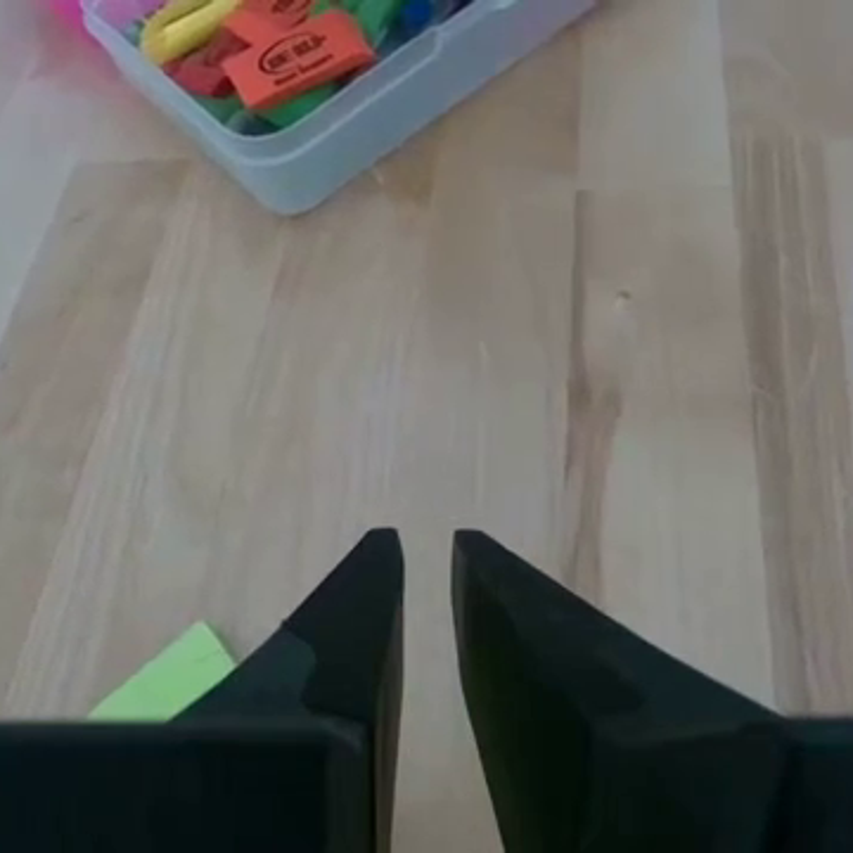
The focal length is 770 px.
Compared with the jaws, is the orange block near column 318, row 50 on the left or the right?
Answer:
left
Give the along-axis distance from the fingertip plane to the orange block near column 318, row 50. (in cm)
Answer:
19.5 centimetres
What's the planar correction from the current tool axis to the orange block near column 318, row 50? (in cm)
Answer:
2.4 centimetres left and 8.9 centimetres up
